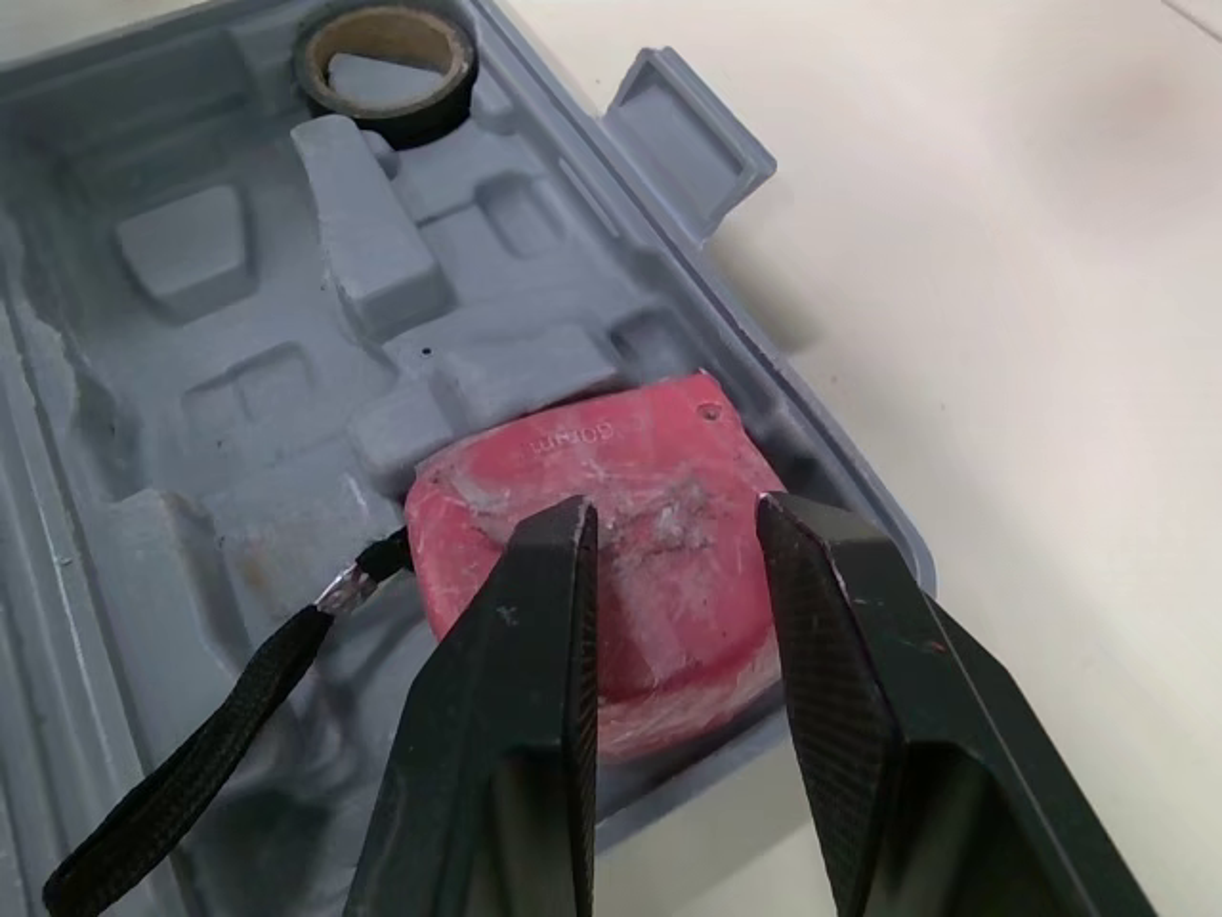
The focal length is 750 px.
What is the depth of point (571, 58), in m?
0.187
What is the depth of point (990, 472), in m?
0.142
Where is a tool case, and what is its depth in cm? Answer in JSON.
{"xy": [226, 392], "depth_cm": 13.8}
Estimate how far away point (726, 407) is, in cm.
12.7
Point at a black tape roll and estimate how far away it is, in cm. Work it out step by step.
Position in the image: (396, 33)
Endpoints: (303, 32), (470, 104)
Span in the image = sqrt((470 - 303)^2 + (104 - 32)^2) = 182 px
True span ≈ 4.5 cm
Distance from the camera = focal length * true span / span in the image = 750 * 4.5 / 182 = 18.5 cm
